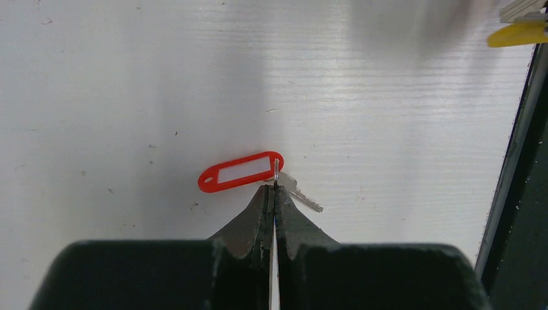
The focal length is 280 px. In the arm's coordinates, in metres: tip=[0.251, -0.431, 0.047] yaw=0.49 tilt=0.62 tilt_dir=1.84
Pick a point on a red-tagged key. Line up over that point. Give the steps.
Red-tagged key: pixel (246, 170)
Where the gripper would land: (270, 179)
Gap right in the image: about -0.014 m
Gap up in the image: about 0.005 m
Image right, in the arm's axes = (cos(yaw), sin(yaw)) = (cos(0.49), sin(0.49)) = (0.882, 0.471)
Image up, in the arm's axes = (-sin(yaw), cos(yaw)) = (-0.471, 0.882)
Move = gap right * image right + gap up * image up = -0.014 * (0.882, 0.471) + 0.005 * (-0.471, 0.882) = (-0.015, -0.002) m
Target = tip + move = (0.251, -0.431) + (-0.015, -0.002) = (0.236, -0.433) m
Length of the move = sqrt((-0.015)^2 + (-0.002)^2) = 0.015 m
Already lined up (within 0.02 m)? 0.015 < 0.02, so yes
